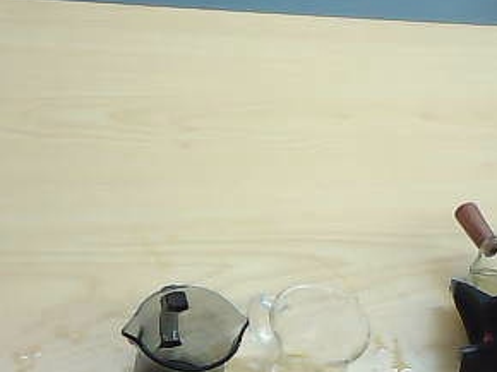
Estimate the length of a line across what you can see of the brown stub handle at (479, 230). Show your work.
True size ~ 4.4 cm
Opposite edges: (461, 205), (495, 252)
Size in the image = sqrt((495 - 461)**2 + (252 - 205)**2) = 58 px
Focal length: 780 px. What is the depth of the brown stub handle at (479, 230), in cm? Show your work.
Distance = focal length * true size / size in the image = 780 * 4.4 / 58 = 59.2 cm
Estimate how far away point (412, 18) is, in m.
2.41
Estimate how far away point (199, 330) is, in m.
0.43
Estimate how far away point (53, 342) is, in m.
0.47
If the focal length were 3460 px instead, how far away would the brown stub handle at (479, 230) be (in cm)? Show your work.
Distance = focal length * true size / size in the image = 3460 * 4.4 / 58 = 262.5 cm
